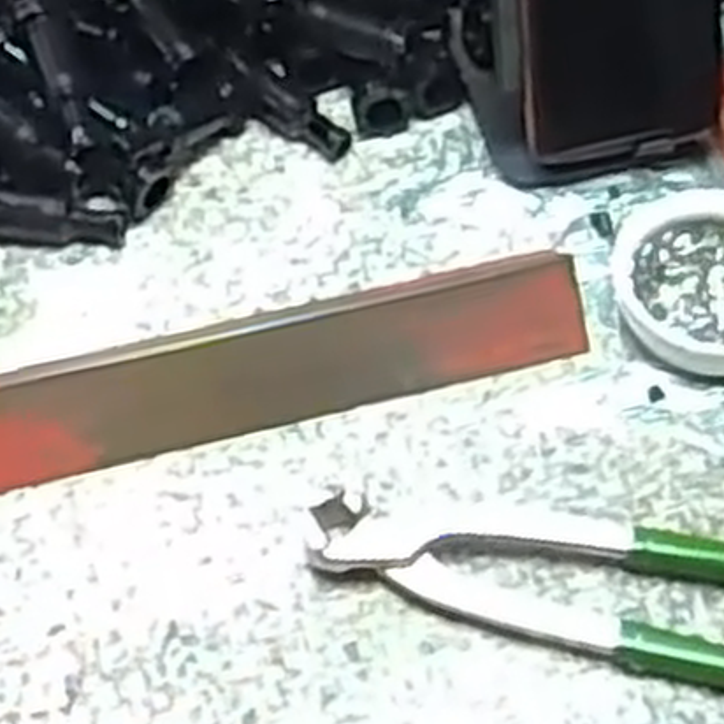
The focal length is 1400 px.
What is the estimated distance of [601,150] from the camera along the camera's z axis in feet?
1.80

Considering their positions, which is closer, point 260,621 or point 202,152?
point 260,621

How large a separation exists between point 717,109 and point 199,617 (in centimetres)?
27.8

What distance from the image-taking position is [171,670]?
447 millimetres

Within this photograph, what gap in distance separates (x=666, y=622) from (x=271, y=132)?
26.3 centimetres

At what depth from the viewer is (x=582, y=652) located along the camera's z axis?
44.0 cm

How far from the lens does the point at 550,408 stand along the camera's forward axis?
19.59 inches

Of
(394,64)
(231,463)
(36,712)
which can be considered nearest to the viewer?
(36,712)

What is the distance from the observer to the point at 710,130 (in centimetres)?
55.8

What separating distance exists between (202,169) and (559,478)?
0.20m

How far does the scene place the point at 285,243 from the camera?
550 millimetres

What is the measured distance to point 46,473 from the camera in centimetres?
49.0

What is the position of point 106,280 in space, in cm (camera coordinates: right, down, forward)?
(-9.8, -3.2, 54.4)

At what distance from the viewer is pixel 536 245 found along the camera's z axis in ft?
1.78

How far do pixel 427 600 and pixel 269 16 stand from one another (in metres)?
0.27

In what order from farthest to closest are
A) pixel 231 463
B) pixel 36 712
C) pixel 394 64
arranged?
pixel 394 64
pixel 231 463
pixel 36 712

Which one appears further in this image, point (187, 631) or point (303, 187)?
point (303, 187)

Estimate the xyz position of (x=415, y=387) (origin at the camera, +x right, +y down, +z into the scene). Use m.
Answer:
(0.020, 0.009, 0.505)

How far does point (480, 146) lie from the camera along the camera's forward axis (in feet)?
1.88

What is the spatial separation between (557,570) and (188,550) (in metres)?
0.12

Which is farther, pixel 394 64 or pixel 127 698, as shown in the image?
pixel 394 64

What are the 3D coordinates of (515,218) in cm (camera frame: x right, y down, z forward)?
(6.1, -5.7, 54.9)

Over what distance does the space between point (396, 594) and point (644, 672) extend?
3.20 inches
